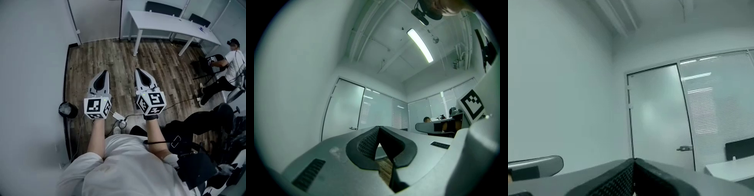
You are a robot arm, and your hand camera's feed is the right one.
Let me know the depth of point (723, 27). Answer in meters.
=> 1.63 m
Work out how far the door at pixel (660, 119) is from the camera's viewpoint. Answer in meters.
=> 1.69 m
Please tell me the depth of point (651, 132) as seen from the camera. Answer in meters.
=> 1.68 m
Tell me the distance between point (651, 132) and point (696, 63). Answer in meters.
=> 1.33 m
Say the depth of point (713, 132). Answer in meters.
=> 1.35 m
